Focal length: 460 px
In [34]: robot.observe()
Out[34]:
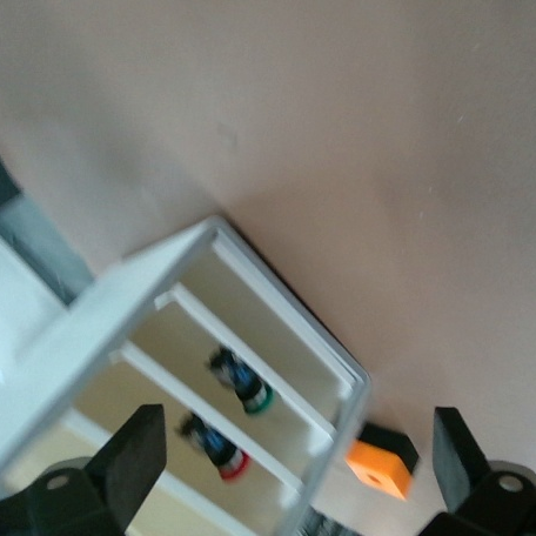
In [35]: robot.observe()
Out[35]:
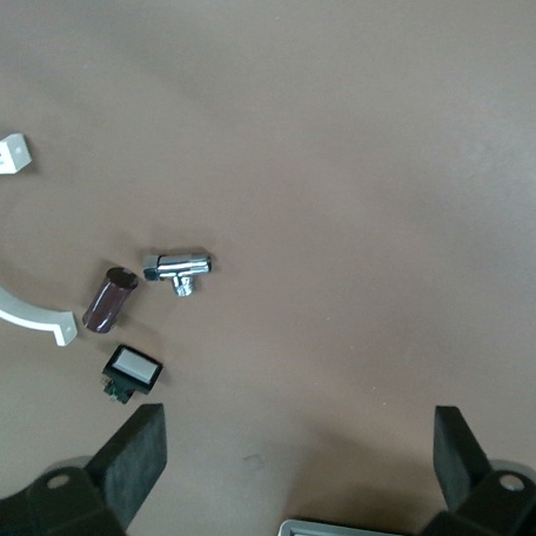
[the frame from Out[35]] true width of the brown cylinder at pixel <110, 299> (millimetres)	25
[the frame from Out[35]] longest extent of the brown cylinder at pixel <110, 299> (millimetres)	67
